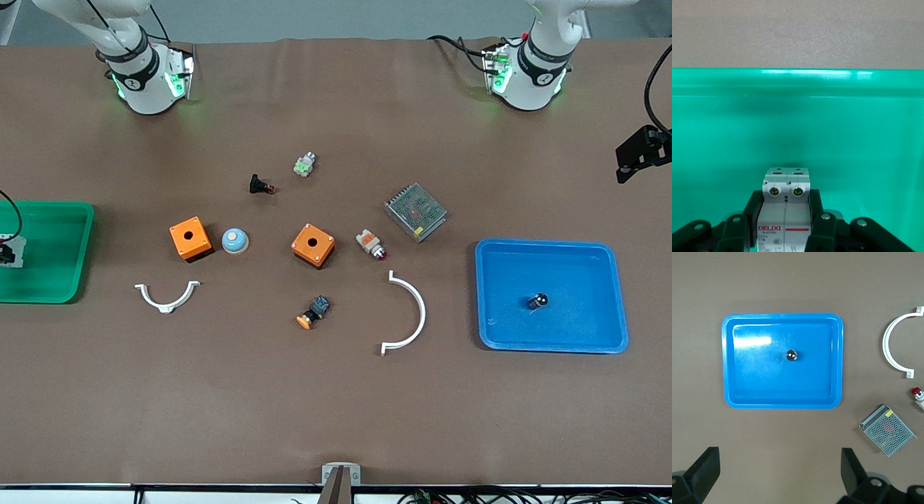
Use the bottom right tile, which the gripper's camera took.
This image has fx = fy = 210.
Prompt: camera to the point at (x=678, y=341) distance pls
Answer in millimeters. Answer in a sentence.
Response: Relative to the camera, the point at (x=678, y=341) sits at a depth of 597 mm.

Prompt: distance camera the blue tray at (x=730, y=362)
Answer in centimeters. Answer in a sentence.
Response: The blue tray at (x=730, y=362) has a depth from the camera of 59.3 cm.

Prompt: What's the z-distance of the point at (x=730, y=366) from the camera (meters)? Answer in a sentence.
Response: From the lens, the point at (x=730, y=366) is about 0.591 m away.

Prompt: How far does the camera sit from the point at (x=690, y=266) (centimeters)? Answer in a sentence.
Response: The distance from the camera to the point at (x=690, y=266) is 57.2 cm.

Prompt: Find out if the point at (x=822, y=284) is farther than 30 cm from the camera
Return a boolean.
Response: true

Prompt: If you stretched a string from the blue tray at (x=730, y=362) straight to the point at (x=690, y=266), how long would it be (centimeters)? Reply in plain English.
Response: Straight-line distance, the blue tray at (x=730, y=362) to the point at (x=690, y=266): 29.1 cm.

